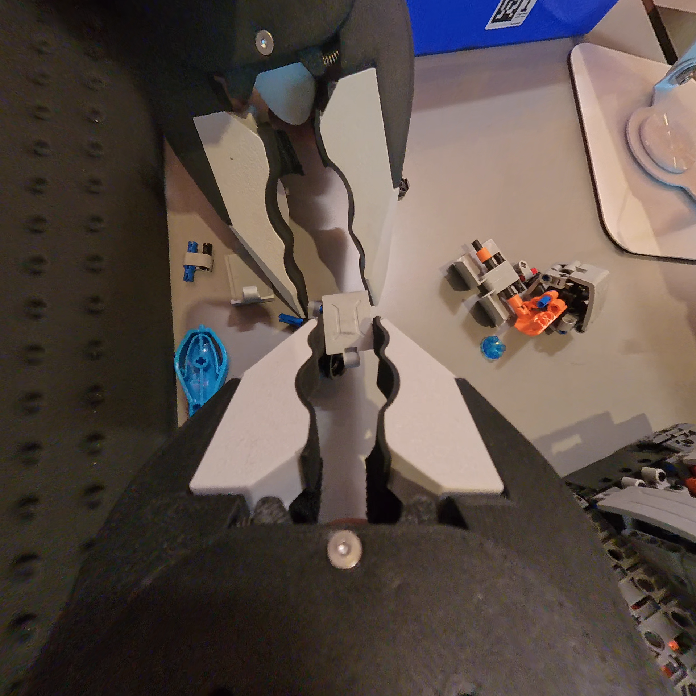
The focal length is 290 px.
Depth estimate for the surface at [12, 365], please. (Unit: centimeters) Answer: Roughly 12.9 centimetres from the viewpoint.
How far off is the surface at [228, 123] from the surface at [153, 285]? (Unit: centimeters) Answer: About 9.0 centimetres apart.
Quick one: depth of the surface at [238, 89]? (Unit: centimeters) Answer: About 10.8 centimetres from the camera.
What's the distance between the surface at [12, 365] and the surface at [558, 378]? (Unit: centimeters) Answer: That's roughly 31.1 centimetres.
What's the depth to the surface at [283, 3]? (Unit: centimeters) Answer: Looks like 9.2 centimetres.
How far back from the lens is the surface at [228, 123]? (Unit: centimeters) Answer: It's about 11.3 centimetres away.
If you stretched a string from the surface at [258, 378] straight to the surface at [283, 3], how long would it be? (Unit: centimeters) Answer: Estimated: 11.9 centimetres.
Can you tell if the surface at [258, 378] is closer to the camera than the surface at [153, 285]? Reply YES or NO. Answer: YES
